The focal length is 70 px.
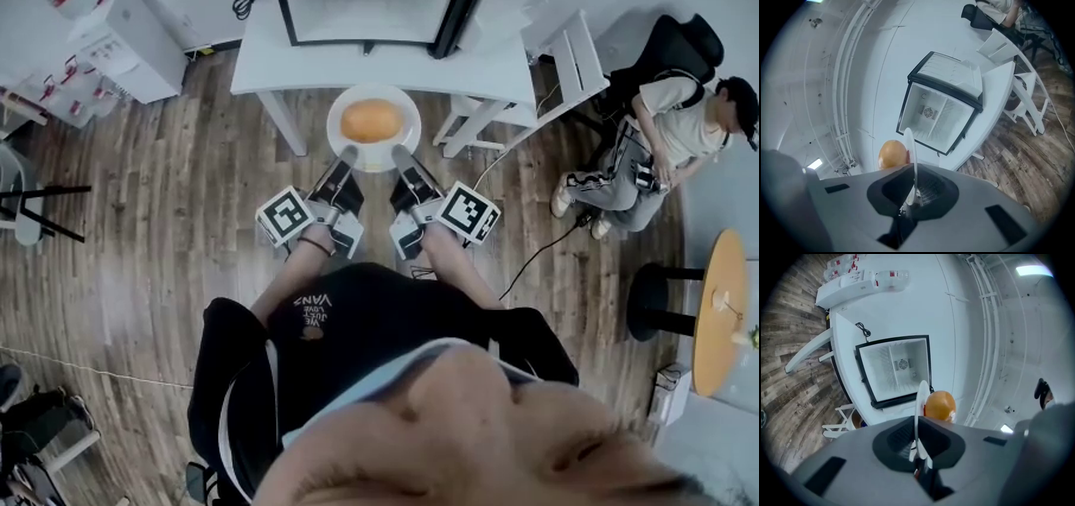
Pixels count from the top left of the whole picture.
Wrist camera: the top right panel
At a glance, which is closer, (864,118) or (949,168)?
(949,168)

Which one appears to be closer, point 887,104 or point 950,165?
point 950,165

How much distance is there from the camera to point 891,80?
3.692 ft

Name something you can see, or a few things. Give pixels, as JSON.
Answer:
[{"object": "plate", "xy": [909, 147]}]

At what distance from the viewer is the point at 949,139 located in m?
0.584

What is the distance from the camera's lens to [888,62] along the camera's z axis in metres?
1.024

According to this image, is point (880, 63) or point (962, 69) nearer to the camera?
point (962, 69)

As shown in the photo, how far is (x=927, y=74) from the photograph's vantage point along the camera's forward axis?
372 mm

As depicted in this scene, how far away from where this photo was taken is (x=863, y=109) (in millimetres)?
1490

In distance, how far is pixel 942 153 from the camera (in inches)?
21.30

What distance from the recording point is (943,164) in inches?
22.17

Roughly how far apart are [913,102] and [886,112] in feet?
3.101

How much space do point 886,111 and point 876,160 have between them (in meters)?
1.615

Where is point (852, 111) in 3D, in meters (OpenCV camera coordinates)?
(-1.701, -0.412, 1.608)

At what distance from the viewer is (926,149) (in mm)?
1379

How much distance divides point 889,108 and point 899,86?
0.448 m

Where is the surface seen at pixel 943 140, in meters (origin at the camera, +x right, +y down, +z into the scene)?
(0.262, 0.134, 0.670)

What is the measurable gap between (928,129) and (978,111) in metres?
0.455
